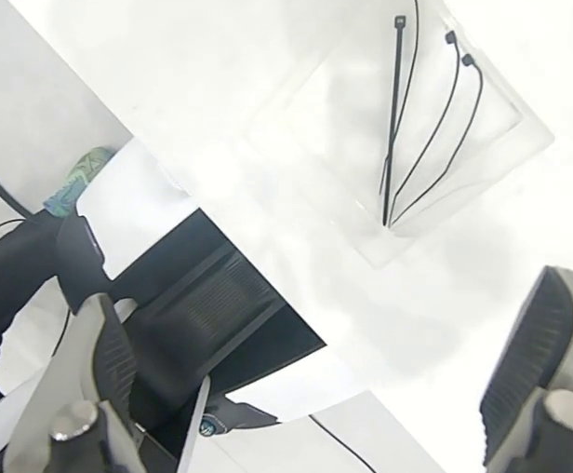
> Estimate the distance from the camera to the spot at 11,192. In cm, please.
124.9
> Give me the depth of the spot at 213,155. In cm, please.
24.8
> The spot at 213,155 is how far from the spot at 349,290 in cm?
11.5
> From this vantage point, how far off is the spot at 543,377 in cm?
7.9
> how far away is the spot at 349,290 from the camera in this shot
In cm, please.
25.9
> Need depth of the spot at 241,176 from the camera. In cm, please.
24.9
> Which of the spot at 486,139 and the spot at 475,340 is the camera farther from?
spot at 475,340
